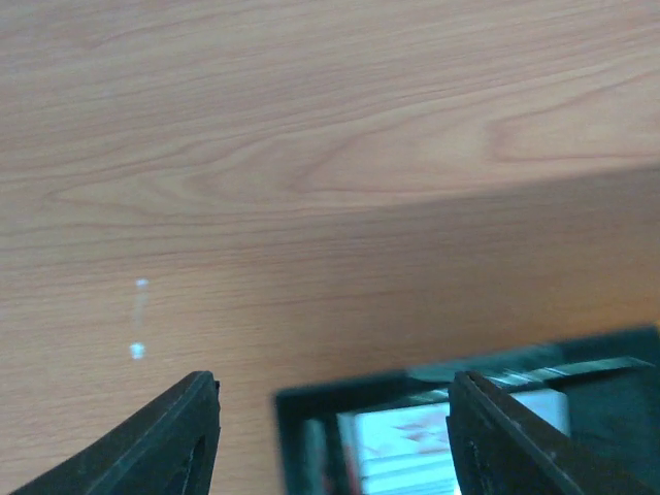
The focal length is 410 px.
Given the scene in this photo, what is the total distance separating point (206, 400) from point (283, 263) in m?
0.118

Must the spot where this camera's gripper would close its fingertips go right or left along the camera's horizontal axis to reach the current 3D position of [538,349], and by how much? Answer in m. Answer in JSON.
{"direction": "right", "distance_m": 0.062}

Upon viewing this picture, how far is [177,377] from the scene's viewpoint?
199mm

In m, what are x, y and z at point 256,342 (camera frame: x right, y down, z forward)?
(-0.035, 0.046, 0.199)

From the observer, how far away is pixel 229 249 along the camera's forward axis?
0.685 feet

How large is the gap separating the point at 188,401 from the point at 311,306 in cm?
12.2

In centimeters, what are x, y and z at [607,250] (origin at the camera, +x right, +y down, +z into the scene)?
(13.9, 0.1, 19.7)

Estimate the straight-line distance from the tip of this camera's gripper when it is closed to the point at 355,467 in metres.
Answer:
0.095

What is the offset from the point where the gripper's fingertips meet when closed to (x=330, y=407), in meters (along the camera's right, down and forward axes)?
(0.000, 0.015, 0.030)

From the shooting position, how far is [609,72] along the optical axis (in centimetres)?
21.4

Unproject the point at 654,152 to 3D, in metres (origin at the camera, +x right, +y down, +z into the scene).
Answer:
(0.168, -0.050, 0.205)

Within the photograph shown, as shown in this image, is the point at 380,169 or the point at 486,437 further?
the point at 380,169

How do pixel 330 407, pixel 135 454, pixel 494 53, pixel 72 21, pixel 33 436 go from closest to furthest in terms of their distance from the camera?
pixel 135 454 < pixel 330 407 < pixel 33 436 < pixel 494 53 < pixel 72 21

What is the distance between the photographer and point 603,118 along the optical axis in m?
0.210

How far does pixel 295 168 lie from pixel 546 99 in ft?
0.456

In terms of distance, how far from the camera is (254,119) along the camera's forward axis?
0.728 feet

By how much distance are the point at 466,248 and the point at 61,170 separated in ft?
0.735

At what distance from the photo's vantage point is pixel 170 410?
73 mm

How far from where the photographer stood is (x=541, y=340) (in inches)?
7.54

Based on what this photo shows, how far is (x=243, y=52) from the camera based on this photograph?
0.756 ft

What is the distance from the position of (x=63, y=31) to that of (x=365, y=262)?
9.02 inches

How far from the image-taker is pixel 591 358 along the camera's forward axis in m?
0.119

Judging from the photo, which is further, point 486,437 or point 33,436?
point 33,436

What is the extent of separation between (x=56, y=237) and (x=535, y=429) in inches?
9.38

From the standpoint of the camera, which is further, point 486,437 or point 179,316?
point 179,316

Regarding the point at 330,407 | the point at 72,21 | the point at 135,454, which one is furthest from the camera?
the point at 72,21

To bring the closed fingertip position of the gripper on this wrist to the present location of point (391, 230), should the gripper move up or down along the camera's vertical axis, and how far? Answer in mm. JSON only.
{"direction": "up", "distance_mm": 44}
